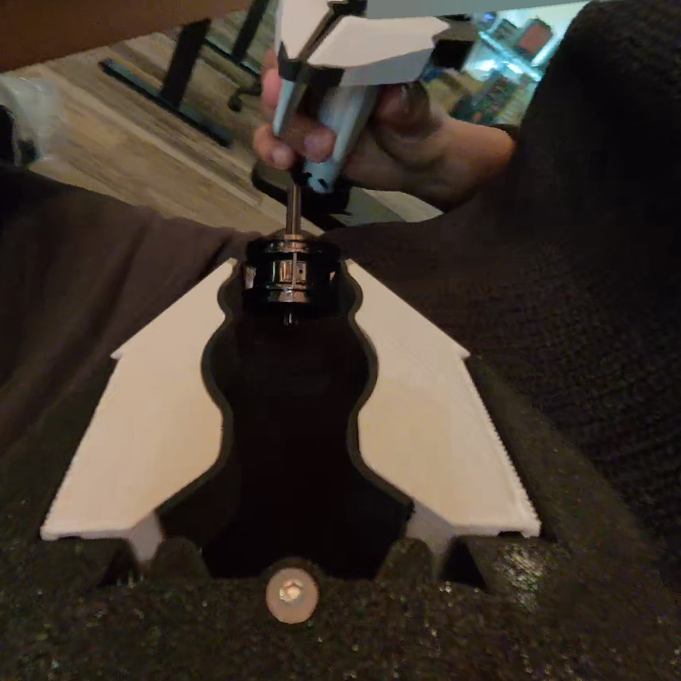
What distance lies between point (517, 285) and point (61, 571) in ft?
0.593

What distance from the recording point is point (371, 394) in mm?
86

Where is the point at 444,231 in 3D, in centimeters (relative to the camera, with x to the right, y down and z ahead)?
(5.4, -6.0, 24.4)

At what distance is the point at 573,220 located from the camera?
0.188m

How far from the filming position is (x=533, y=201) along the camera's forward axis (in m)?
0.210

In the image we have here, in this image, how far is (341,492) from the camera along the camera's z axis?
16.1 cm

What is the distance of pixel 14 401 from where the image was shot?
18.8cm

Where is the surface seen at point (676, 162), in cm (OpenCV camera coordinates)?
(10.5, -5.8, 15.1)

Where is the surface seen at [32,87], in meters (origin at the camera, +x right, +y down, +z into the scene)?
(-0.453, -0.373, 0.589)

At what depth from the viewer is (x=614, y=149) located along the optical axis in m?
0.178

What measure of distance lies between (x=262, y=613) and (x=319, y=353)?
13.7 centimetres

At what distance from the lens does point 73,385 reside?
0.673 feet

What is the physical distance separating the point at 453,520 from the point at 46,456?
0.208ft

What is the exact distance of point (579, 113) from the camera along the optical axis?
20.0cm

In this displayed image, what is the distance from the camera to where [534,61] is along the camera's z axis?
16.492 ft
